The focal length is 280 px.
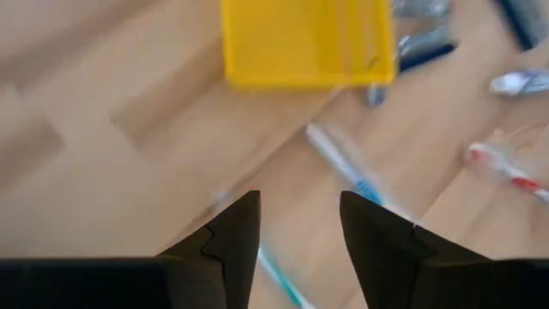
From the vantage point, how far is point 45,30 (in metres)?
0.164

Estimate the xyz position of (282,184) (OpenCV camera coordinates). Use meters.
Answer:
(0.004, 0.020, 0.206)

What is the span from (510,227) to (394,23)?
232mm

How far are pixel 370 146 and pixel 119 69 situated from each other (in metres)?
0.190

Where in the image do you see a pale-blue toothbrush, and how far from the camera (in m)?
(341, 161), 0.221 m

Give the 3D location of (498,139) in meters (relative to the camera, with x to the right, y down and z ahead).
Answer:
(0.220, -0.017, 0.272)

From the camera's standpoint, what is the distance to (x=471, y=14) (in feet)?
0.862

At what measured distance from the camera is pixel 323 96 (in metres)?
0.217

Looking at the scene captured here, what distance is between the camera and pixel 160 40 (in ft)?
0.598

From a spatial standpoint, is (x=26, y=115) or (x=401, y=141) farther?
(x=401, y=141)

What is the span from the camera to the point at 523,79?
0.282 m

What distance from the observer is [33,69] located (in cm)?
16.2

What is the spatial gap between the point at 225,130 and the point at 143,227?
83 mm

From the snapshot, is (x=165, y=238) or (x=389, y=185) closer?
(x=165, y=238)

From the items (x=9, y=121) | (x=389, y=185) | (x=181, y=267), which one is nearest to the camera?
(x=181, y=267)

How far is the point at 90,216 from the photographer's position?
170 mm

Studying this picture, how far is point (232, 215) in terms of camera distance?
8.2 cm

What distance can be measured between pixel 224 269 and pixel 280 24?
0.190 meters
